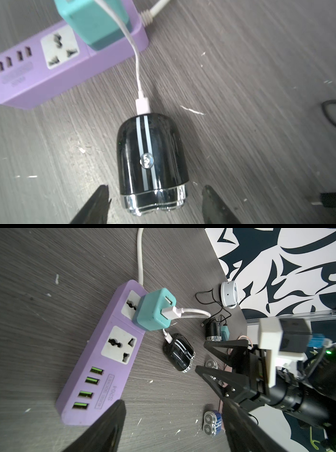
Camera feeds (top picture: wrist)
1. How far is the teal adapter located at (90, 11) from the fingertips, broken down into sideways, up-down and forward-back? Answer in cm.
left 4.9 cm, up 9.0 cm and forward 6.1 cm
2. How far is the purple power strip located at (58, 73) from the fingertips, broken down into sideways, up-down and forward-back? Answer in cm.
left 9.7 cm, up 4.3 cm and forward 8.0 cm
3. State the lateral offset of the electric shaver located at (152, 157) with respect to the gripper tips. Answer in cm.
left 0.7 cm
